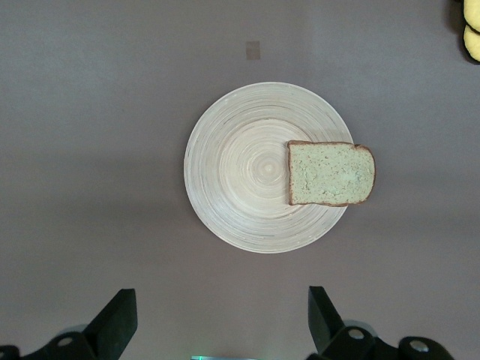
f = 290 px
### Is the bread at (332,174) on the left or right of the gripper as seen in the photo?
Right

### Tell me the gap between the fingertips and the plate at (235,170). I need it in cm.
Approximately 37.9 cm

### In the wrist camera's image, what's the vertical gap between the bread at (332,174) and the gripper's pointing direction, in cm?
4.8 cm up

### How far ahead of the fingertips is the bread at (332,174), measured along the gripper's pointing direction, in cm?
Approximately 33.1 cm

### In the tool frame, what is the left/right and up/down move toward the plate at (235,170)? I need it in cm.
0.2 cm left, 5.3 cm up

